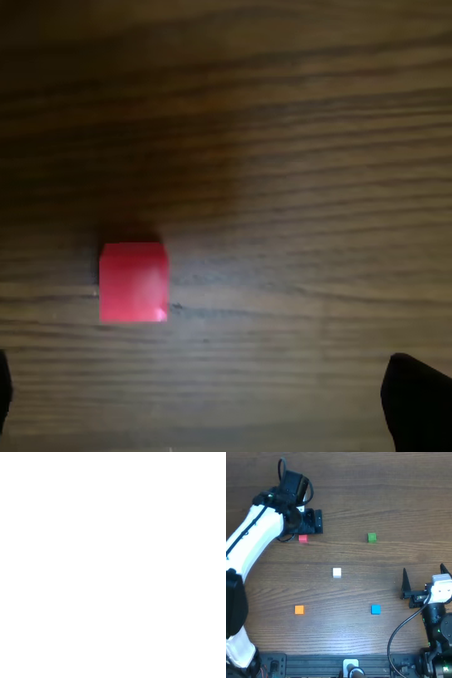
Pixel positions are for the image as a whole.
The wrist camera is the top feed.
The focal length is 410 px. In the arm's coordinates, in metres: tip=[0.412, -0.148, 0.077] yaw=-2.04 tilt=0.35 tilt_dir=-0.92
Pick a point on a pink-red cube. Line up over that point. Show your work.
Pink-red cube: pixel (134, 283)
Going straight down, the gripper lands at: (170, 295)
Error right in the picture ≈ -0.014 m
Error up in the picture ≈ 0.005 m
Picture right, in the arm's axes = (cos(yaw), sin(yaw)) = (cos(-2.04), sin(-2.04)) = (-0.452, -0.892)
Picture up, in the arm's axes = (-sin(yaw), cos(yaw)) = (0.892, -0.452)
Move = error right × picture right + error up × picture up = -0.014 × (-0.452, -0.892) + 0.005 × (0.892, -0.452) = (0.011, 0.010) m
New position = tip + move = (0.412, -0.148) + (0.011, 0.010) = (0.423, -0.138) m
Length of the move = √(0.011² + 0.010²) = 0.015 m
Lined up already (within 0.02 m)? 0.015 < 0.02, so yes
